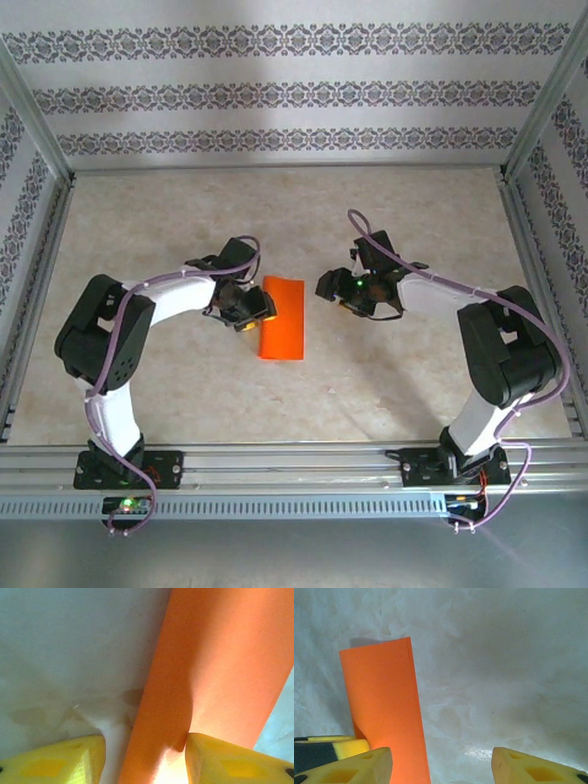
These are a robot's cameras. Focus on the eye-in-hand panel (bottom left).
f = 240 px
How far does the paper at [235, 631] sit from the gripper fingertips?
57 mm from the fingertips.
